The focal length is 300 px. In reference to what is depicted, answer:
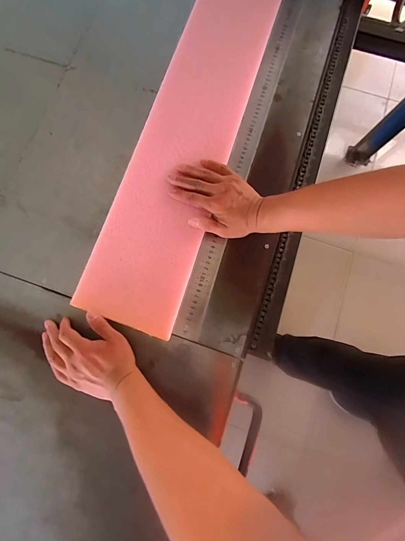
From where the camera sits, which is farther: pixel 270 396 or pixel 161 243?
pixel 270 396

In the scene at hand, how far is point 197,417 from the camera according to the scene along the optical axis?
0.474 meters

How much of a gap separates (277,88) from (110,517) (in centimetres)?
77.9

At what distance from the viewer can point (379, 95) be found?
1.424 metres

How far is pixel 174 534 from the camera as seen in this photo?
277mm

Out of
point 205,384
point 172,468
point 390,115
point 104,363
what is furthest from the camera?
point 390,115

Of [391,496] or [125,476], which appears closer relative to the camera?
[125,476]

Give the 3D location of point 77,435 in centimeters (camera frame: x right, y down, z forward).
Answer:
(-19.2, 25.0, 47.4)

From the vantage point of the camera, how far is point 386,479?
114.4cm

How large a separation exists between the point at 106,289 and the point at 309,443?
110.3cm

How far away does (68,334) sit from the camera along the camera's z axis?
449 mm

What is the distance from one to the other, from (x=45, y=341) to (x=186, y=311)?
0.753 ft

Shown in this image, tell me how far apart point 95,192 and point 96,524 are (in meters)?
0.514

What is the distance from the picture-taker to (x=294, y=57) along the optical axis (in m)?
0.588

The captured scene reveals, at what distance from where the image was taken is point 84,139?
1.773 ft

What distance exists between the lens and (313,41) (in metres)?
0.597

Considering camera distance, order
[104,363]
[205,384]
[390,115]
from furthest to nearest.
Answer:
[390,115]
[205,384]
[104,363]

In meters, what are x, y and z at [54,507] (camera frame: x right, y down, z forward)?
(-0.218, 0.343, 0.461)

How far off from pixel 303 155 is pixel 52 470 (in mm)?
669

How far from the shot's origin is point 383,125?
46.19 inches

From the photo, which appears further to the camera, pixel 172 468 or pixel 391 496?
pixel 391 496

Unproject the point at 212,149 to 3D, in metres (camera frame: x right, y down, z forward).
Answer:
(0.018, -0.225, 0.542)

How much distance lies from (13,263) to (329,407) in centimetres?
122.6
